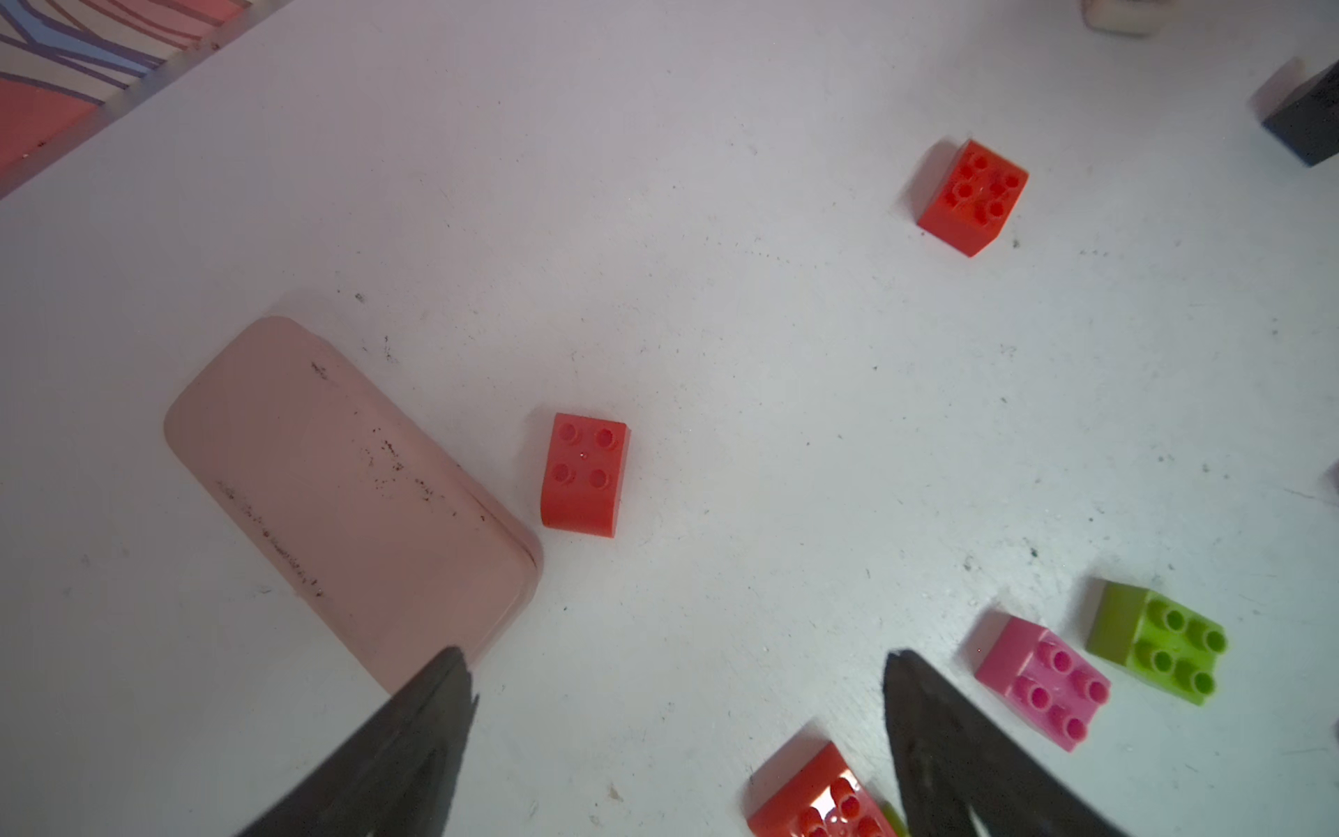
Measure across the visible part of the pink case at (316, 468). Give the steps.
Actual span ~ 16.0 cm
Edges: (210, 362), (492, 644)
Apparent span = sqrt((492 - 210)**2 + (644 - 362)**2) = 399 px
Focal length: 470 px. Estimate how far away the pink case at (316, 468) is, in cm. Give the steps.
Distance from the camera = focal length * actual span / apparent span = 470 * 16.0 / 399 = 18.8 cm
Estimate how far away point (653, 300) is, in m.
0.231
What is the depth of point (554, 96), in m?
0.250
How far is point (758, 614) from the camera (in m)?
0.208
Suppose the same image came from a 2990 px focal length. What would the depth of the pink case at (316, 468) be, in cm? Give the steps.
Distance from the camera = focal length * actual span / apparent span = 2990 * 16.0 / 399 = 119.9 cm
